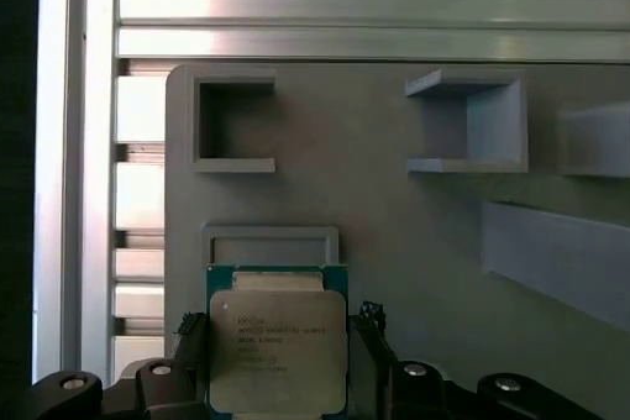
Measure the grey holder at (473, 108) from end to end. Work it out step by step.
Physical size ≈ 3.9 cm
Endpoints: (466, 68), (466, 172)
Size in pixels = 172 − 68 = 104 px
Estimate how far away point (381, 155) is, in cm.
21.8
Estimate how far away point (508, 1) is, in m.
0.227
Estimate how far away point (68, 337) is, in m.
0.225
